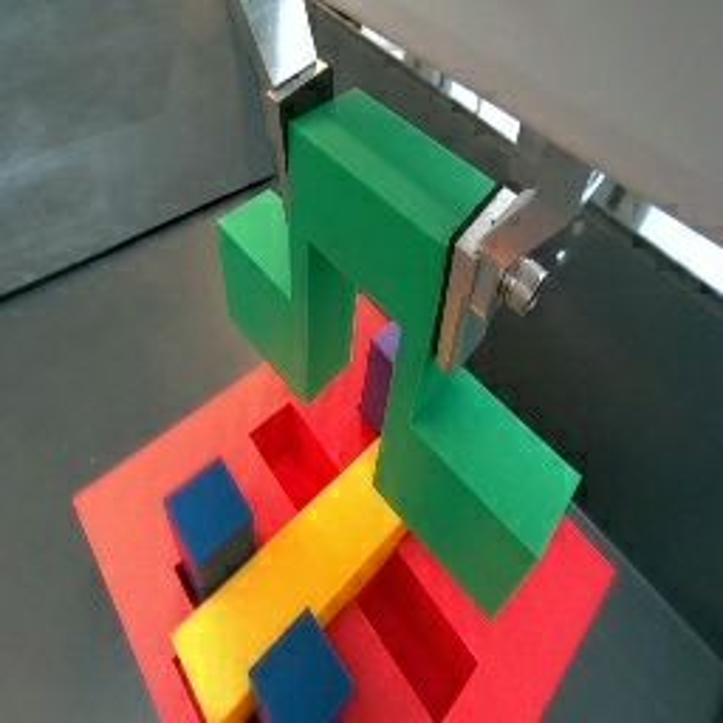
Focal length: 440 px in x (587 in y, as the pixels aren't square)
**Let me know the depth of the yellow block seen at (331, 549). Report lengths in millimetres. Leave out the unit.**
224

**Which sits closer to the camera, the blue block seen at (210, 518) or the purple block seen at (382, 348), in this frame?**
blue block

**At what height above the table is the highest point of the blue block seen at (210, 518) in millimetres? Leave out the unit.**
108

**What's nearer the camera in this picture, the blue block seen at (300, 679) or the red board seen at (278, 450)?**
blue block

